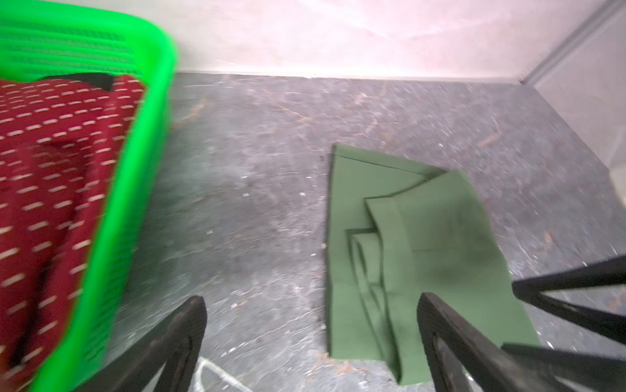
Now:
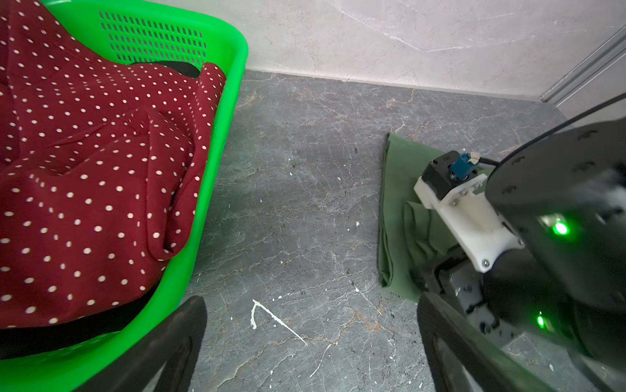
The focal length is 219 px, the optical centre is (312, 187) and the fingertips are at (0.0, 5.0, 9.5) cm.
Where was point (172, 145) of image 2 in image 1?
[47, 201]
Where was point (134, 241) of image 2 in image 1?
out of view
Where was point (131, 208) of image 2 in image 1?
out of view
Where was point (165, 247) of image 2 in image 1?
[17, 363]
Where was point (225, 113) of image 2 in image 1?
[139, 140]
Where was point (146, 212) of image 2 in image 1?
out of view
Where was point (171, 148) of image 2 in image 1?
[43, 208]
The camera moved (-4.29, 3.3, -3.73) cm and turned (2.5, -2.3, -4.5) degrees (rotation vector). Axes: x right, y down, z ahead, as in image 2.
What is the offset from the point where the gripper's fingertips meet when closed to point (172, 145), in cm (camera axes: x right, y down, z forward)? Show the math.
Same point in image 1: (47, 201)
Lens distortion: small
Corrected for the turn = (47, 201) rotated by (-2.5, 2.3, 4.5) degrees = (67, 190)
Shift in x = 67 - 172 = -105 px
Pixels from centre = 67 - 312 = -245 px
Depth = (focal length * move right - pixels from centre * move ahead) / shift = (219 * (-4.29) - (-245) * (-3.73)) / (-105) = (-939.51 - 913.85) / (-105) = -1853.36 / (-105) = 17.7 cm
Right of the camera ≈ -11.3 cm
Down from the camera ≈ -3.2 cm
From the fingertips = (right, down, depth) - fingertips = (-11.3, -3.2, 17.7) - (0.0, 5.0, 9.5) = (-11.3, -8.2, 8.2) cm
Would closing now pinch that exact spot? no
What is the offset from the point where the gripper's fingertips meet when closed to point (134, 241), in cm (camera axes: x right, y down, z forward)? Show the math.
Same point in image 1: out of view, so can't triangulate
Depth ≈ 14.1 cm
Right of the camera ≈ -11.5 cm
Down from the camera ≈ 3.3 cm
From the fingertips = (right, down, depth) - fingertips = (-11.5, 3.3, 14.1) - (0.0, 5.0, 9.5) = (-11.5, -1.7, 4.6) cm
Would closing now pinch that exact spot? no
